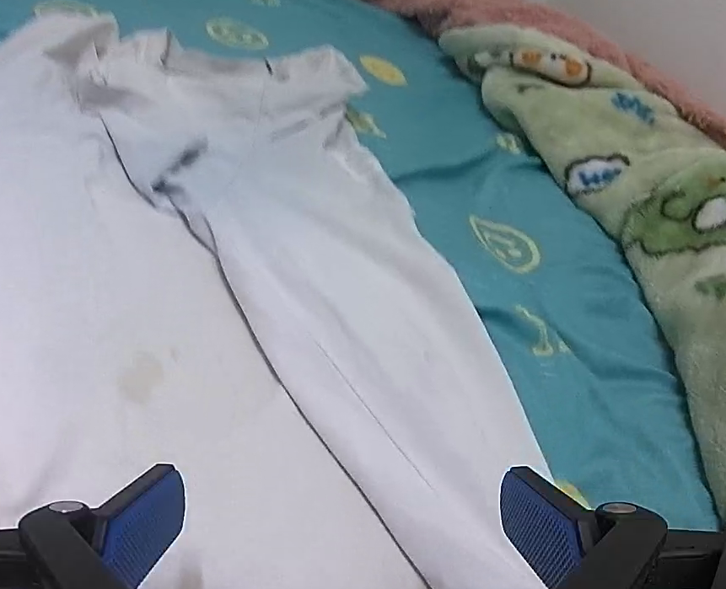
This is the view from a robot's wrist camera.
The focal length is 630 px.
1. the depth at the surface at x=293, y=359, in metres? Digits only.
0.312
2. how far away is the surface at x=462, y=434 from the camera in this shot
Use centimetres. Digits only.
31.8
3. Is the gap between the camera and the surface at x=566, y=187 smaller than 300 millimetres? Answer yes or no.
no
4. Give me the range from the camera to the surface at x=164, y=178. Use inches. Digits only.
15.1
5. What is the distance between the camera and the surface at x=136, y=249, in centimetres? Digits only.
33.9
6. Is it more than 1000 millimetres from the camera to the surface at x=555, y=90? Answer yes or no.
no
